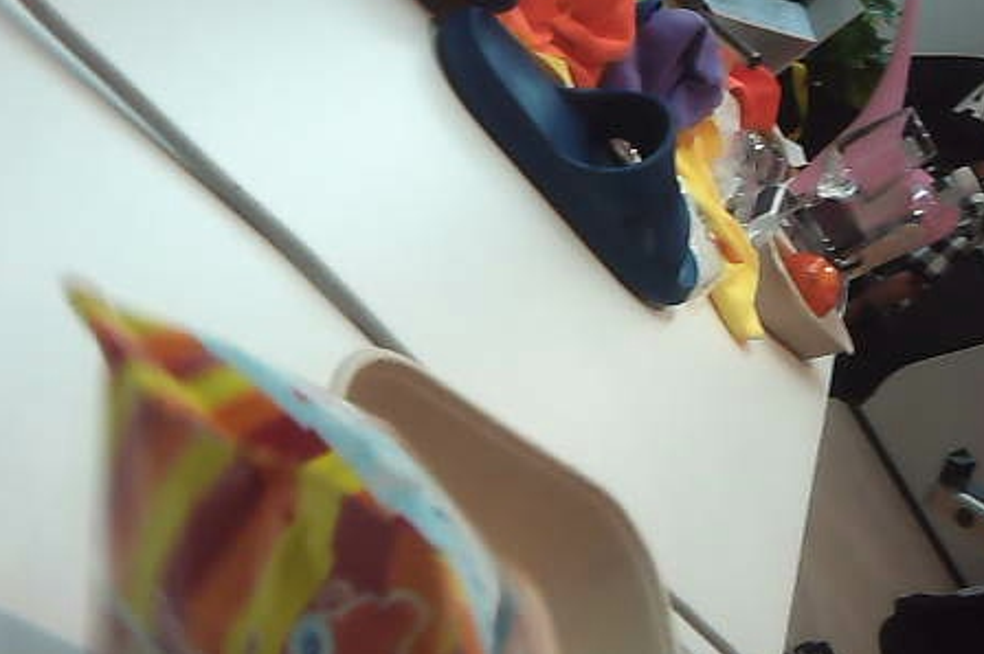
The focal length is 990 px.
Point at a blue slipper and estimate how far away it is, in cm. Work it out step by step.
Location: (574, 156)
Edge pixels: (477, 10), (693, 255)
Apparent span = √((693 − 477)² + (255 − 10)²) = 327 px
Real span ≈ 23.1 cm
Depth = focal length × real span / apparent span = 990 × 23.1 / 327 = 69.9 cm
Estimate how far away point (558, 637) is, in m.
0.400
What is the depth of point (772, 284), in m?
1.000
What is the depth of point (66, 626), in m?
0.238
